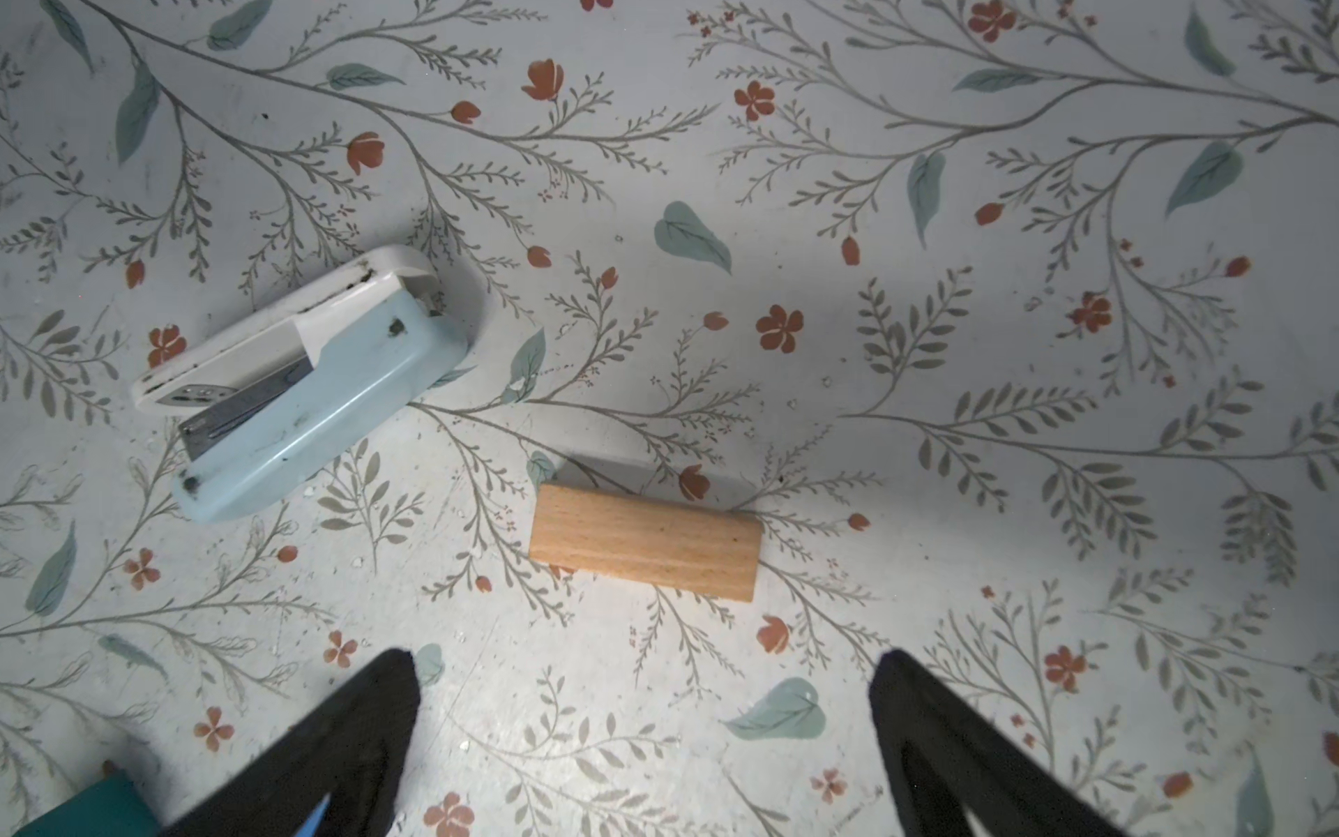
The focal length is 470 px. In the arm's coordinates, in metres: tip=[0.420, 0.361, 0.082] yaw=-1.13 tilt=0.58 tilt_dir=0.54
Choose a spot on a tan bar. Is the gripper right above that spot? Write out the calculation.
Tan bar: at (644, 543)
Spot straight below the gripper: (654, 583)
Offset right in the picture ≈ -0.003 m
Offset up in the picture ≈ 0.016 m
Picture right, in the arm's axes = (cos(yaw), sin(yaw)) = (cos(-1.13), sin(-1.13)) = (0.427, -0.904)
Picture up, in the arm's axes = (-sin(yaw), cos(yaw)) = (0.904, 0.427)
Move = offset right * picture right + offset up * picture up = -0.003 * (0.427, -0.904) + 0.016 * (0.904, 0.427) = (0.013, 0.010) m
Goal = tip + move = (0.420, 0.361) + (0.013, 0.010) = (0.433, 0.371) m
Length of the move = sqrt(0.013^2 + 0.010^2) = 0.016 m
Lined up (within 0.02 m)? 0.016 < 0.02, so yes
